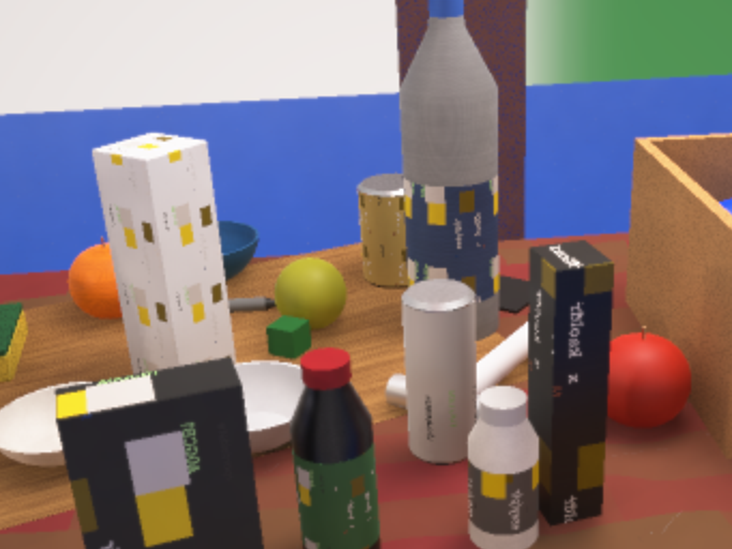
Input: how far away is the block seen at (288,337) from the camera in this shot
(Unit: centimeters) A rough figure will do.
Output: 90 cm
Input: The box seen at (569,374) is how far from pixel (606,241) (centimeters)? A rough figure will do.
Output: 58 cm
Input: I'd like the distance from the camera to pixel (376,322). (Unit: centimeters) A rough figure will do.
Output: 97 cm
Input: Please determine whether pixel (569,442) is closer to the camera than pixel (108,269).
Output: yes
Input: Pixel (587,378) and pixel (606,241): which of them is farther from the lens?
Output: pixel (606,241)
